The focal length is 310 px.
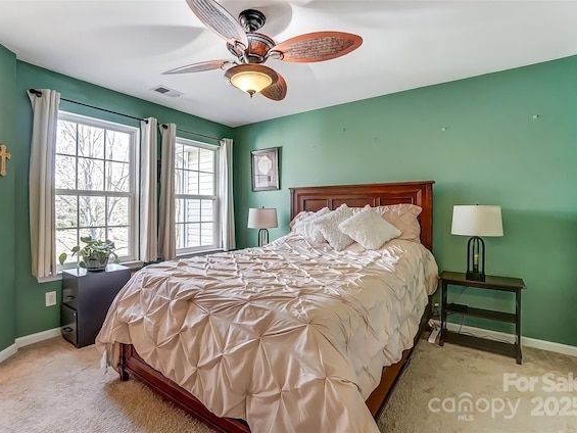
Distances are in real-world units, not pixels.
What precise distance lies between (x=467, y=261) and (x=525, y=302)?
59cm

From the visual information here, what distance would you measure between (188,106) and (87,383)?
3.20m

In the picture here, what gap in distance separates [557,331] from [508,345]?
1.46 ft

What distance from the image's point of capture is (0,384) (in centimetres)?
212

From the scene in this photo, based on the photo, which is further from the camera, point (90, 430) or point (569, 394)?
point (569, 394)

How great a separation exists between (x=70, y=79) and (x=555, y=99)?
180 inches

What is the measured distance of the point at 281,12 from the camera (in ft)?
6.67

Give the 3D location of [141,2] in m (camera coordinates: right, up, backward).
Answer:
(-0.95, 1.38, -1.95)

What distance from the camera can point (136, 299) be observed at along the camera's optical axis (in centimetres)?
202

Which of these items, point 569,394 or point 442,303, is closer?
point 569,394

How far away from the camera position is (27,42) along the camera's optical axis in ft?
7.93

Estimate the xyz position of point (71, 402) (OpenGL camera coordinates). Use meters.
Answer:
(-1.39, -1.20, -1.94)

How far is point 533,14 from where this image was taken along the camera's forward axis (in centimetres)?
212

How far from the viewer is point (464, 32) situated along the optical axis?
7.60ft

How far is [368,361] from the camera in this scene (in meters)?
1.49

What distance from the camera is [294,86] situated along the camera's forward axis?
11.0 feet

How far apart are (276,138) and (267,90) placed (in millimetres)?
2126

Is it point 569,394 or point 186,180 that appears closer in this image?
point 569,394

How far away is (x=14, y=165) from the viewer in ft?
8.64

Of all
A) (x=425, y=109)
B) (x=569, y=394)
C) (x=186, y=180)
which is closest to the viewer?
(x=569, y=394)

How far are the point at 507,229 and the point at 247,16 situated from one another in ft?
9.53

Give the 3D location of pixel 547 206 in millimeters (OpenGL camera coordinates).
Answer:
(2300, 86, -2773)

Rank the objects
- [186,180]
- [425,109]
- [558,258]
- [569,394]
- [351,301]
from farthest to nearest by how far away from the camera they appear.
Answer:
1. [186,180]
2. [425,109]
3. [558,258]
4. [569,394]
5. [351,301]
